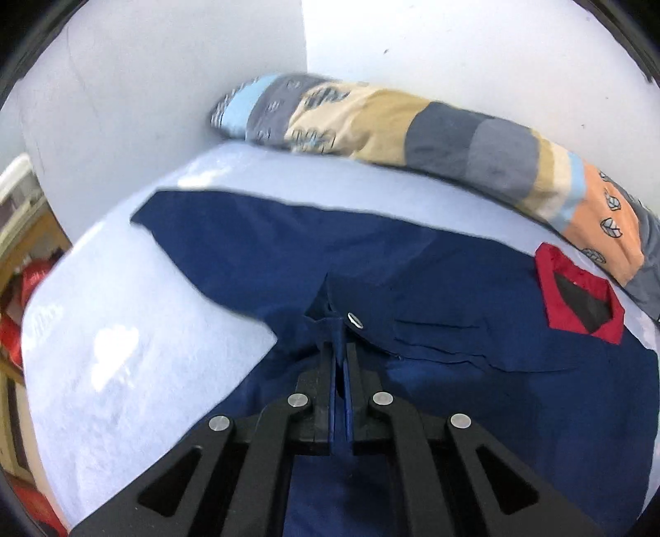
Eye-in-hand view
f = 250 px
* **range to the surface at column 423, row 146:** 38.8 cm
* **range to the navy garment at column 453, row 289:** 25.7 cm
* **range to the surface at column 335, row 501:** 12.7 cm
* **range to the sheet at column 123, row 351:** 21.1 cm
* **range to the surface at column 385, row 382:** 18.8 cm
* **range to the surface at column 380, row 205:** 37.8 cm
